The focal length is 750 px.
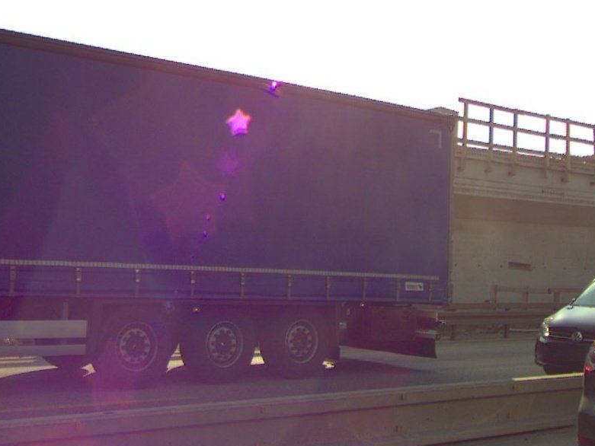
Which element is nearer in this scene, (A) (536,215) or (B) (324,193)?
(B) (324,193)

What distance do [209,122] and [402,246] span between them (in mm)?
3847

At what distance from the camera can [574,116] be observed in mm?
27202

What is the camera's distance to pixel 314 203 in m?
10.9

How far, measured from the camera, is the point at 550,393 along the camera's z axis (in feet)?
15.8

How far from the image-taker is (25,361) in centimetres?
1043

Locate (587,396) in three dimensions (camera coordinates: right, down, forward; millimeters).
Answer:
(1686, 988, 4681)

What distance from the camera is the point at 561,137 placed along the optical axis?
26.6 m

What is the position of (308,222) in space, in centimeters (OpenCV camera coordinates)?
(14, 0, 1078)

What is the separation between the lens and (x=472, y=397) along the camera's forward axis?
7.30 meters

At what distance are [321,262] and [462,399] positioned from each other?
4.08 m

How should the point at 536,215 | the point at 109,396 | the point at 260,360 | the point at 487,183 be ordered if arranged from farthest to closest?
the point at 536,215 > the point at 487,183 > the point at 260,360 > the point at 109,396

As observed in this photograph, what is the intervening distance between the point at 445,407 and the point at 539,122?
2047cm

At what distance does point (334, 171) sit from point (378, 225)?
1.13 meters

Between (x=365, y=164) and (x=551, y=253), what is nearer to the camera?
(x=365, y=164)

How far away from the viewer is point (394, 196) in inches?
468

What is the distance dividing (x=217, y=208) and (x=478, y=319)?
14.1 metres

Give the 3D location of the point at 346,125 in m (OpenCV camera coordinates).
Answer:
(0.68, -1.36, 11.29)

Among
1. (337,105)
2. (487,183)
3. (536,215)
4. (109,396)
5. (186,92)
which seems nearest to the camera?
(109,396)

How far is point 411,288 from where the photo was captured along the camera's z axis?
12.1 meters

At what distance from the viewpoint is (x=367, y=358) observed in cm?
1271

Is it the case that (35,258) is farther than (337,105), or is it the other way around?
(337,105)

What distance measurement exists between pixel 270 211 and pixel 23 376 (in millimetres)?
3896
